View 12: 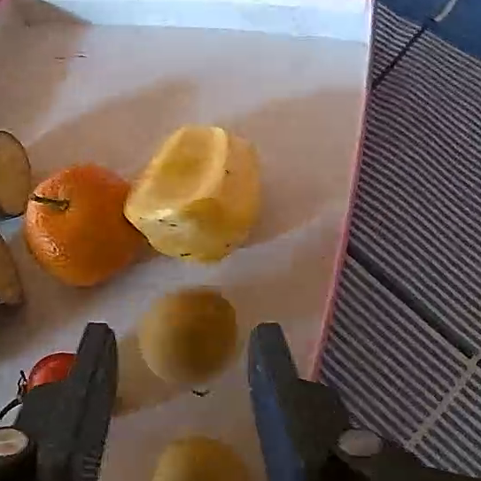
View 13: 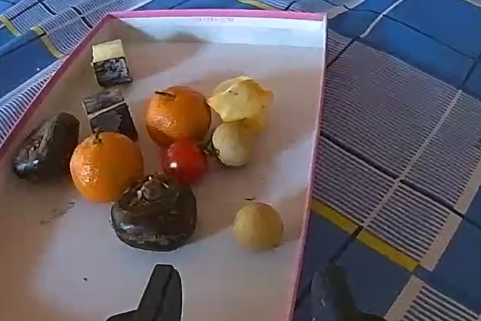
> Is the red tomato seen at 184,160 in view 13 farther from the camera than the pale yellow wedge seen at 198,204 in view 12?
yep
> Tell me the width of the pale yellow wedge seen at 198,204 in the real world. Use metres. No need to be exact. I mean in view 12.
about 0.04 metres
